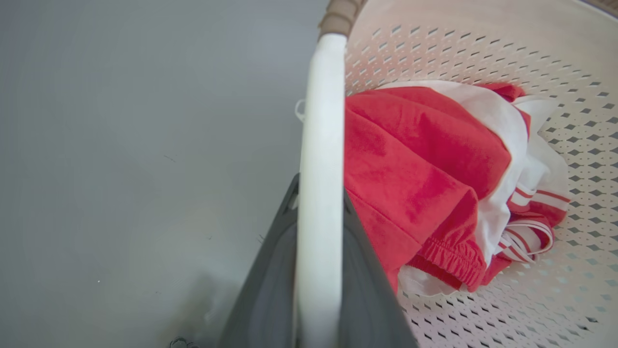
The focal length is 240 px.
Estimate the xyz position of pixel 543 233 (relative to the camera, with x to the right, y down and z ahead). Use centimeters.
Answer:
(18.9, 5.4, 18.0)

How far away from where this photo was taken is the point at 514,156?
0.462ft

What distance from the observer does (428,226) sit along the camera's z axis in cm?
11.7

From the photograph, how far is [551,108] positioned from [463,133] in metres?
0.115

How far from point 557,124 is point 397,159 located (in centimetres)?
16.7

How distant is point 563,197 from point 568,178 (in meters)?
0.016

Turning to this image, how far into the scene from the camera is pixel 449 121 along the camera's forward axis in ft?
0.444

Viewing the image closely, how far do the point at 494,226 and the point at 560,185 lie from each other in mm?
83

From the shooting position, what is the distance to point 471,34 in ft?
0.490

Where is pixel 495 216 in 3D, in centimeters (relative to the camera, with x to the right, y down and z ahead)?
(12.9, 3.5, 15.9)

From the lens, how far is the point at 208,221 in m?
0.244

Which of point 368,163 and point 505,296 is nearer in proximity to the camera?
point 368,163

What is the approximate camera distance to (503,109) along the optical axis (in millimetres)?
144

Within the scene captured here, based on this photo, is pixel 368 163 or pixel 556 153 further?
pixel 556 153

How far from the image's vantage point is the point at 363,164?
125 millimetres

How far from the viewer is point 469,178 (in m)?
0.143

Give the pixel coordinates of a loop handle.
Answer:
[321, 120]

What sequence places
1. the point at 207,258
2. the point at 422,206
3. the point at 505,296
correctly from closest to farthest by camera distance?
1. the point at 422,206
2. the point at 505,296
3. the point at 207,258
